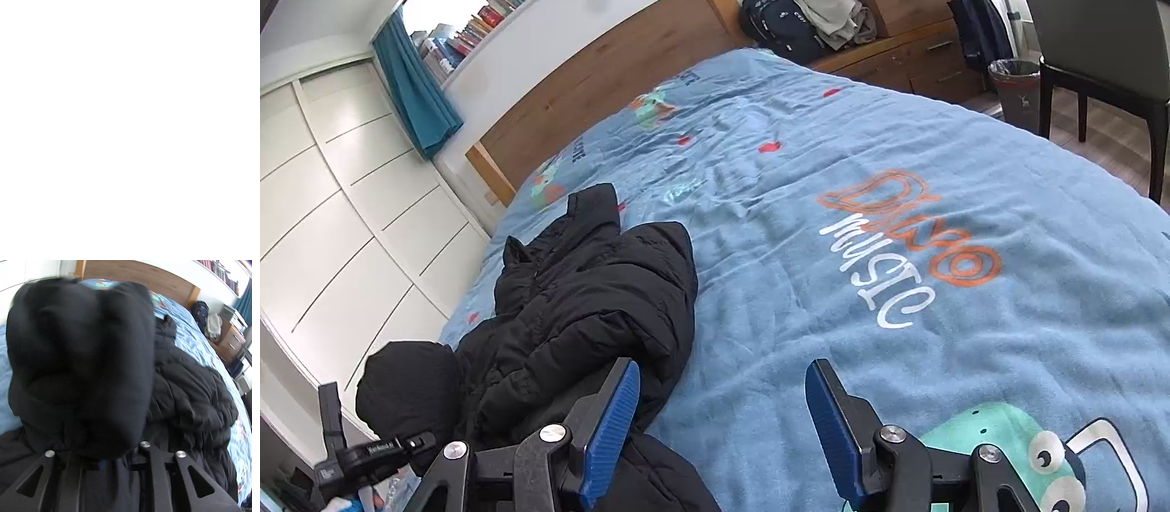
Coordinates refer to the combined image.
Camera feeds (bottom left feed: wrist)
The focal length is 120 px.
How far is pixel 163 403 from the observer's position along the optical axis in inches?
7.42

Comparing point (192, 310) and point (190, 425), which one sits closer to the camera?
point (190, 425)

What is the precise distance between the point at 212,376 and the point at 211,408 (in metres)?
0.090

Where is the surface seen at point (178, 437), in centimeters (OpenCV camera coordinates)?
(9.8, 9.1, 18.8)

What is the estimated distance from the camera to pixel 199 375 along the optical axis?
21.9 centimetres

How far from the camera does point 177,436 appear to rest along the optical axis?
0.188 m

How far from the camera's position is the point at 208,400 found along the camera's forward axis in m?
0.192

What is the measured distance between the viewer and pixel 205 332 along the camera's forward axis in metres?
1.257

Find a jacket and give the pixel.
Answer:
(78, 357)

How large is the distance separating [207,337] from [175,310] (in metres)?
0.718

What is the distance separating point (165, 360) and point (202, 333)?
152.2cm

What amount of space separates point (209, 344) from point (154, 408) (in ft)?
3.266

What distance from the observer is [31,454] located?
0.108 meters

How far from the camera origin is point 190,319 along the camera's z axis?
97.1cm

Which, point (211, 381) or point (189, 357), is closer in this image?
point (211, 381)

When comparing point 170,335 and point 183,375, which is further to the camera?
point 170,335

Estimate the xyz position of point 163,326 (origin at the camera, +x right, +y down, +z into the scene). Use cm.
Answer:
(14.1, -21.9, 39.0)

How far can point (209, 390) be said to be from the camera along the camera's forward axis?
20.4 cm
